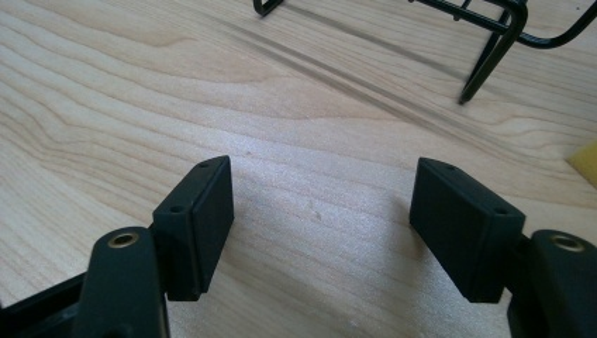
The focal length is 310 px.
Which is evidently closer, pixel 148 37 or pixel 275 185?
pixel 275 185

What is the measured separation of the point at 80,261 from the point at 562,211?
165mm

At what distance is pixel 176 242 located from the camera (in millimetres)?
65

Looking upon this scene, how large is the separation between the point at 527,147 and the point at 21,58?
22.6cm

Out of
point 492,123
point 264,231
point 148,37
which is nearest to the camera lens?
point 264,231

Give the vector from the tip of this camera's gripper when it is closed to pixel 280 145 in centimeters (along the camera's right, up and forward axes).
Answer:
(-1.5, 1.8, 0.7)

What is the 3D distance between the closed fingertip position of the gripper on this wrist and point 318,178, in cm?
0.5

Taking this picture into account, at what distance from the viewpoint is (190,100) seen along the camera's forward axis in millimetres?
131

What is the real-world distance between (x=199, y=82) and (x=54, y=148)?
0.062m

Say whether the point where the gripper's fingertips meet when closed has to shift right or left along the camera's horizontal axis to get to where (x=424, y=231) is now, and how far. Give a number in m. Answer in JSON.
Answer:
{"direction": "right", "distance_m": 0.030}

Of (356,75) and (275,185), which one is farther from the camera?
(356,75)

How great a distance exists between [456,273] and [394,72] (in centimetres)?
9.5

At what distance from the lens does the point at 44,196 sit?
10.9cm

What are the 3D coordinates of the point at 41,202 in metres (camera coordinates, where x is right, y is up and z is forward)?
(-0.091, -0.011, 0.108)

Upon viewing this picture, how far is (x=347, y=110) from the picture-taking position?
128mm

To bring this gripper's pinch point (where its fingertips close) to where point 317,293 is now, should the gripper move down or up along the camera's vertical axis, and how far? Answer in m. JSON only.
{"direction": "down", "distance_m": 0.030}

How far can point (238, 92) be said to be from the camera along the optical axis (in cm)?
13.3

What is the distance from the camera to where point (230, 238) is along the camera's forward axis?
102mm

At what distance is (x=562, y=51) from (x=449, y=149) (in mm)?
89

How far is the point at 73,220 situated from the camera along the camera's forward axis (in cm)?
10.5

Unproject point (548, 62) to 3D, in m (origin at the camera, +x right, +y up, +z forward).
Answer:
(0.118, 0.051, 0.143)

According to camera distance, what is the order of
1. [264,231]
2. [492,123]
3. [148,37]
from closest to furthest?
[264,231] → [492,123] → [148,37]

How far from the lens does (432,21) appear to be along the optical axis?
15.7 cm

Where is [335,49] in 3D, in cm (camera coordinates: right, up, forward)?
(1.8, 5.7, 14.6)

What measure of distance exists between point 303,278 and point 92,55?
14.1 cm

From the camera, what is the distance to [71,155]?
0.117m
